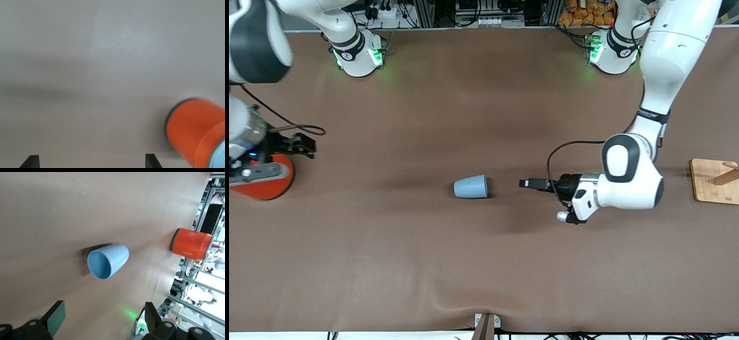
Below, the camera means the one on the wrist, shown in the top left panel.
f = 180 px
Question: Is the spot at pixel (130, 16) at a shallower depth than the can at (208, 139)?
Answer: no

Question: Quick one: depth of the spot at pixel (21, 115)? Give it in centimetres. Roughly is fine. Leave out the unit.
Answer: 51

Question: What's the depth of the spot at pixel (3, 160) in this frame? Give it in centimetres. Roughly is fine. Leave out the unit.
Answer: 53

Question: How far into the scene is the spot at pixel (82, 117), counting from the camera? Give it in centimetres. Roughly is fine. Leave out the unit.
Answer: 53

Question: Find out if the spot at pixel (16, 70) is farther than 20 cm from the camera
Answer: yes

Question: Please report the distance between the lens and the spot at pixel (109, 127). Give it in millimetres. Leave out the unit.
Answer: 552

